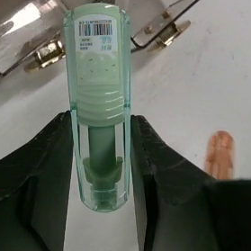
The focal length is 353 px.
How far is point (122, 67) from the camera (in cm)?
14.0
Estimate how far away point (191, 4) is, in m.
0.250
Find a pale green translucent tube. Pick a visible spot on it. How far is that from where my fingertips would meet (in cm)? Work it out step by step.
Where the fingertips would meet: at (100, 121), depth ≈ 14.9 cm
Pale green translucent tube: at (98, 98), depth ≈ 13.7 cm
Ahead = object depth - fingertip depth = 13.7 - 14.9 = -1.2 cm
Right of the fingertips ≈ 0.0 cm
Down from the fingertips ≈ -1.0 cm
Distance = √(ahead² + right² + down²) = √((-1.2)² + 0.0² + (-1.0)²) = 1.6 cm
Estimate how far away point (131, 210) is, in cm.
29.1
